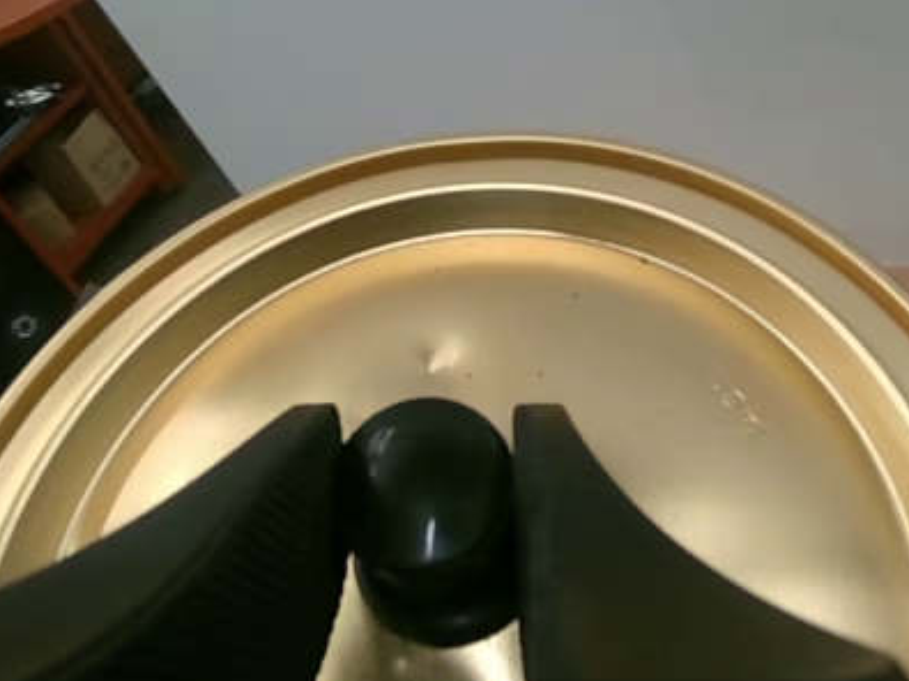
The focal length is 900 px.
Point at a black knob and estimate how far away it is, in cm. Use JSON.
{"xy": [429, 465], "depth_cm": 10.9}
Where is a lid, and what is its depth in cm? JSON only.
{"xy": [781, 412], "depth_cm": 14.6}
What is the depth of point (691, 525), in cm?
14.0
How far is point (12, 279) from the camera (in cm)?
190.9
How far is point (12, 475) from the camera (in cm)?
14.6
